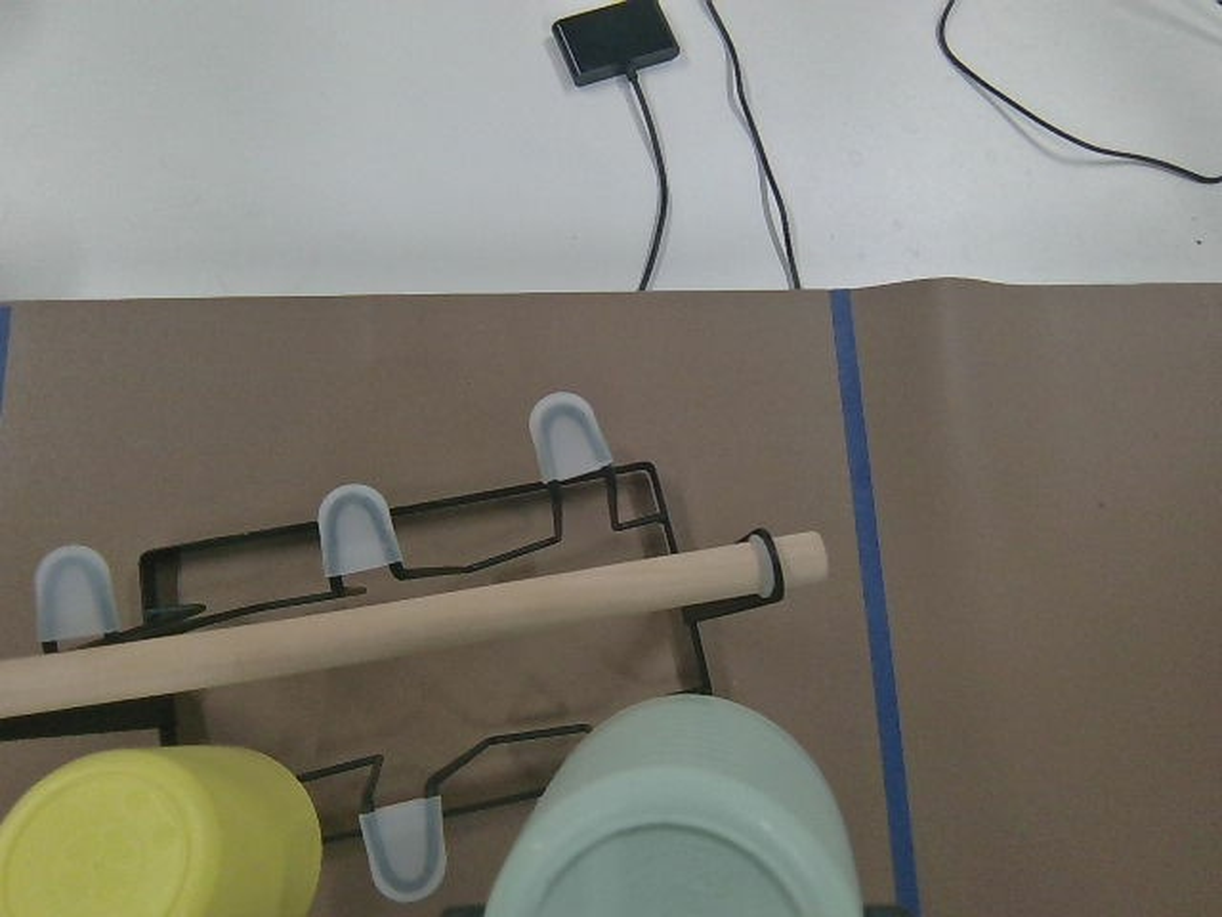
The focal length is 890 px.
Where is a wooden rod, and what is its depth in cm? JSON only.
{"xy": [384, 633], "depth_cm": 22.1}
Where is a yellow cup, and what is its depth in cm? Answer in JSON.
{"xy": [155, 841], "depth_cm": 22.3}
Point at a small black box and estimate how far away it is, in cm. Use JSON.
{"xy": [615, 42], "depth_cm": 57.8}
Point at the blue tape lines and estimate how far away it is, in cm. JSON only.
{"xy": [871, 575], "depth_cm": 41.7}
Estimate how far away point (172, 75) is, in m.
0.559
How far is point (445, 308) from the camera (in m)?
0.430
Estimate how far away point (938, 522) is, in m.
0.424
